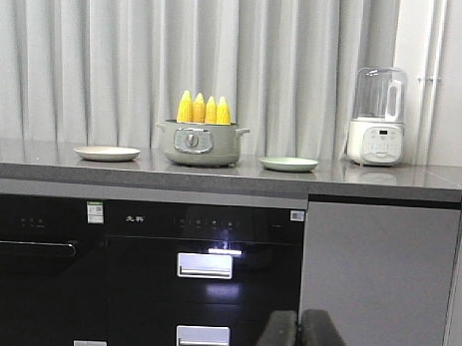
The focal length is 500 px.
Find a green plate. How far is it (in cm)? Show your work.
Position in the image: (288, 165)
Edge pixels: (260, 162), (316, 166)
Apparent size = √((316 - 260)² + (166 - 162)²) = 56 px
Physical size ≈ 17.9 cm
Distance from the camera = focal length · physical size / apparent size = 500 · 17.9 / 56 = 159.8 cm
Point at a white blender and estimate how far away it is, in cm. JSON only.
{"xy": [378, 120], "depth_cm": 185.9}
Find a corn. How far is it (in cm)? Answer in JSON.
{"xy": [203, 109], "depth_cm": 167.8}
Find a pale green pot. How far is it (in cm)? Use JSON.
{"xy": [203, 143], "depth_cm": 151.3}
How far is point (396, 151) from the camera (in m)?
1.861
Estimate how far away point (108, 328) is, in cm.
155.6
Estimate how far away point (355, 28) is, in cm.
194.5
